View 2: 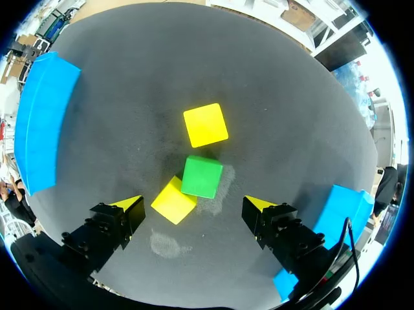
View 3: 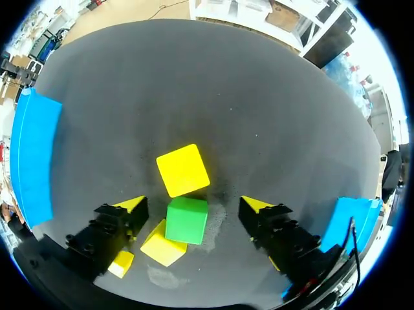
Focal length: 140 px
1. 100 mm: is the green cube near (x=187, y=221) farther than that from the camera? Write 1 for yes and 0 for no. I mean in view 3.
0
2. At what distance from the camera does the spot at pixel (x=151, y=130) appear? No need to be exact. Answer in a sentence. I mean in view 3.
The spot at pixel (x=151, y=130) is at a depth of 117 mm.
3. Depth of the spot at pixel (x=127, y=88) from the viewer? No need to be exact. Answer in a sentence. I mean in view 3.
The depth of the spot at pixel (x=127, y=88) is 119 mm.
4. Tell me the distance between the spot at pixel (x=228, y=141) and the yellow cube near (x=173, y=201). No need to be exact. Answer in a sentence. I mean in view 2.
The distance of the spot at pixel (x=228, y=141) from the yellow cube near (x=173, y=201) is about 74 mm.
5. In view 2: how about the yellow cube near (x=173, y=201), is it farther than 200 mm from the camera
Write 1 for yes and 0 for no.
0
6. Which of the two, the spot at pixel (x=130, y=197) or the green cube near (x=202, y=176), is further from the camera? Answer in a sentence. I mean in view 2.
For the spot at pixel (x=130, y=197) versus the green cube near (x=202, y=176), the deeper object is the spot at pixel (x=130, y=197).
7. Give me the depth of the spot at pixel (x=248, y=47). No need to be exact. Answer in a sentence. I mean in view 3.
The range from the camera to the spot at pixel (x=248, y=47) is 116 mm.
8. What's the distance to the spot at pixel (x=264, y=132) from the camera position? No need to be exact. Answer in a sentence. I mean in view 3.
The spot at pixel (x=264, y=132) has a depth from the camera of 113 mm.
